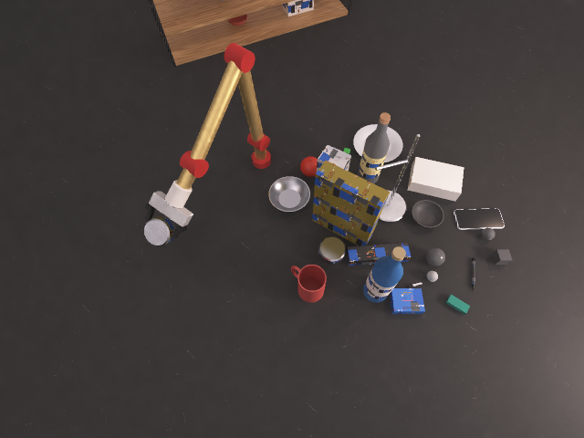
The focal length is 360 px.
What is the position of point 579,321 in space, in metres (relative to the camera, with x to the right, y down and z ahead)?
(0.841, 0.300, 1.058)

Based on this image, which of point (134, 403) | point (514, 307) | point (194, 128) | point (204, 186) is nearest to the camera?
point (134, 403)

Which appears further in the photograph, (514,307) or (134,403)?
(514,307)

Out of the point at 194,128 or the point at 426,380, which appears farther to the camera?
the point at 194,128

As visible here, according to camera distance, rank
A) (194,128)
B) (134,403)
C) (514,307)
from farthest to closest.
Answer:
(194,128)
(514,307)
(134,403)

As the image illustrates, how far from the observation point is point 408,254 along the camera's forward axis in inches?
44.32

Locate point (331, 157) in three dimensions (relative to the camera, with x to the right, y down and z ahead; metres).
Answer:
(0.125, -0.194, 1.138)

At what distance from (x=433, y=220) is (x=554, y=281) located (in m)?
0.39

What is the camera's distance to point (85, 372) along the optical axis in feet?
3.34

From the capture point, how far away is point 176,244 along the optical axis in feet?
3.93

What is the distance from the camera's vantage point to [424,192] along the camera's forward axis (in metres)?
1.26

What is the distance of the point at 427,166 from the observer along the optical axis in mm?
1261

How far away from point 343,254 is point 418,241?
10.27 inches

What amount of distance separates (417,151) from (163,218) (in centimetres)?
93.3

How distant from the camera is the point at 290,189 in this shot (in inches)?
50.58

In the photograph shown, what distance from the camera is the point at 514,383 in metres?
0.98

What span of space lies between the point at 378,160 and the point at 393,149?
0.23 metres

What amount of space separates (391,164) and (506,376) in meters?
0.66

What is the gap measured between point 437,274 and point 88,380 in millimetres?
1053

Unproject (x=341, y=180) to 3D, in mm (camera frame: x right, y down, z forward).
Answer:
(134, -104, 975)

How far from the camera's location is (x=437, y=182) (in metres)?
1.23

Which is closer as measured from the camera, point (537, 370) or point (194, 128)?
point (537, 370)

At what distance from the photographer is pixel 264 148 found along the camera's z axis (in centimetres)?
124.4
